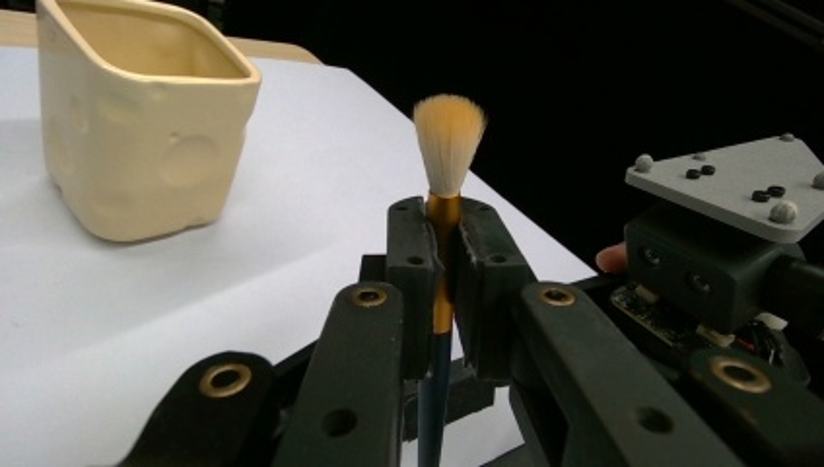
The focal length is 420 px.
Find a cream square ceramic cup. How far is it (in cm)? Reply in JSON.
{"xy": [150, 84], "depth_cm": 18.2}
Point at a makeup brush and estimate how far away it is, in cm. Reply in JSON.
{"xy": [447, 117], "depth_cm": 8.9}
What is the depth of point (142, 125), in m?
0.193
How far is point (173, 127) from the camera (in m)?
0.204
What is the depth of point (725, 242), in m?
0.131
